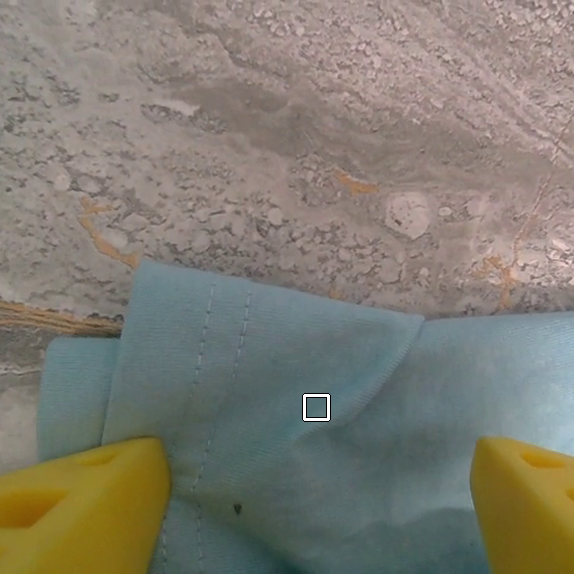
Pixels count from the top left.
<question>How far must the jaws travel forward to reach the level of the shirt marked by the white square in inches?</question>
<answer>0.3 in</answer>
